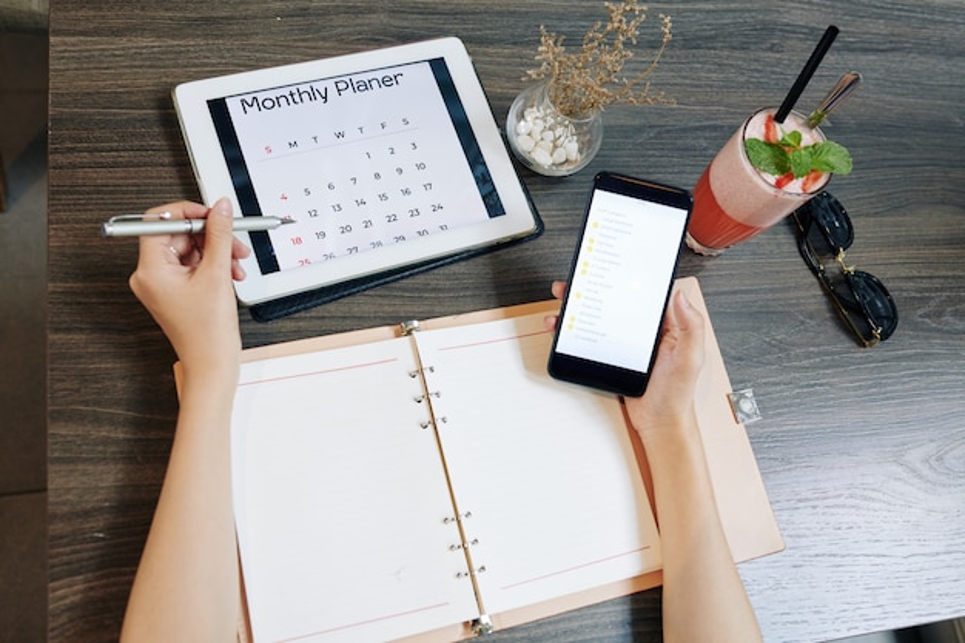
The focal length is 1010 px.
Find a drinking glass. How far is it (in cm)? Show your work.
Position in the image: (746, 188)
Endpoints: (694, 250), (805, 117)
Size in the image = sqrt((805 - 694)**2 + (250 - 117)**2) = 173 px
True size ~ 12.2 cm
Distance = focal length * true size / size in the image = 1010 * 12.2 / 173 = 71.2 cm
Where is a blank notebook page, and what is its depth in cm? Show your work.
Position in the image: (535, 467)
Endpoints: (467, 326), (594, 585)
Size in the image = sqrt((594 - 467)**2 + (585 - 326)**2) = 288 px
True size ~ 19.3 cm
Distance = focal length * true size / size in the image = 1010 * 19.3 / 288 = 67.7 cm
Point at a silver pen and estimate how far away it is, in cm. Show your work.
Position in the image: (181, 224)
Endpoints: (100, 227), (293, 222)
Size in the image = sqrt((293 - 100)**2 + (227 - 222)**2) = 193 px
True size ~ 11.8 cm
Distance = focal length * true size / size in the image = 1010 * 11.8 / 193 = 61.8 cm
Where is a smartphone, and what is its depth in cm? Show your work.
Position in the image: (620, 284)
Endpoints: (594, 387), (646, 181)
Size in the image = sqrt((646 - 594)**2 + (387 - 181)**2) = 212 px
True size ~ 14.5 cm
Distance = focal length * true size / size in the image = 1010 * 14.5 / 212 = 69.1 cm
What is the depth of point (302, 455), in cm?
64.5
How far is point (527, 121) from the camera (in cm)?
74.1
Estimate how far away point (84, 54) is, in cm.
71.8
